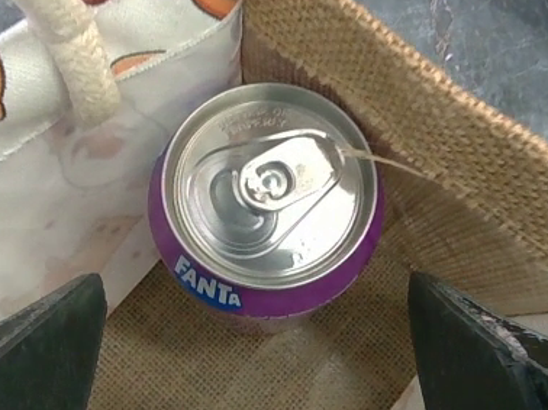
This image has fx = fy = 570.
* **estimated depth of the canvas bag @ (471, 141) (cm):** 11.9
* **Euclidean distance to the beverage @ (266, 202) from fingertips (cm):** 2.3
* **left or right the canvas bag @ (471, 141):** right
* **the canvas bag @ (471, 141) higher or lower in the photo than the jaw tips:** higher
